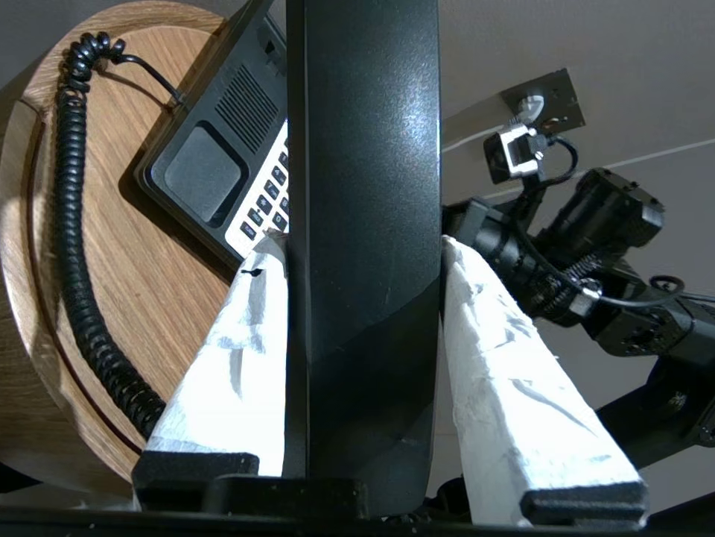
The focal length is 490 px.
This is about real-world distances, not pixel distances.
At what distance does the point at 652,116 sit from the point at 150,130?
80.1 cm

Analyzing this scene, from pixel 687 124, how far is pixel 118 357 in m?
0.946

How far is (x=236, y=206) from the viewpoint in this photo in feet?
1.147

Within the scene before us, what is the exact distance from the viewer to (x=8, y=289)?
23.4 cm

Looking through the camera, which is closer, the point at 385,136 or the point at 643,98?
the point at 385,136

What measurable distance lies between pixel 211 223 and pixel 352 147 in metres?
0.255

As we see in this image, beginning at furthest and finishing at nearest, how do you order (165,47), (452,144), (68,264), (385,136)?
(452,144) → (165,47) → (68,264) → (385,136)

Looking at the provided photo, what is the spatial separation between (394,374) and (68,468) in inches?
10.67

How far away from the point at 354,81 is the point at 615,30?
0.654m

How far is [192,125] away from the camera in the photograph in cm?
32.5

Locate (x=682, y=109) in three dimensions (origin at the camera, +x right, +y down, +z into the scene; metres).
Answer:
(0.508, -0.250, 0.801)

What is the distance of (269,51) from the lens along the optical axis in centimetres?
39.2

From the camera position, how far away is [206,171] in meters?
0.333

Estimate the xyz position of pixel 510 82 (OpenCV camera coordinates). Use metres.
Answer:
(0.210, -0.257, 0.690)

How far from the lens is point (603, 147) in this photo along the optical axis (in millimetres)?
901

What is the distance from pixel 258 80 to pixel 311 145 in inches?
12.50

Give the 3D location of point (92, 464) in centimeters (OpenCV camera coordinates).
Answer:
(-15.0, 11.1, 25.9)

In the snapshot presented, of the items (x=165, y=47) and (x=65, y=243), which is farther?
(x=165, y=47)

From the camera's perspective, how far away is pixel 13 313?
235 millimetres

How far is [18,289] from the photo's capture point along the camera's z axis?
0.237 meters

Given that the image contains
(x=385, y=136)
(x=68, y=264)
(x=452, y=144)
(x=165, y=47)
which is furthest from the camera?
(x=452, y=144)

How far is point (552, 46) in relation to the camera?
624mm
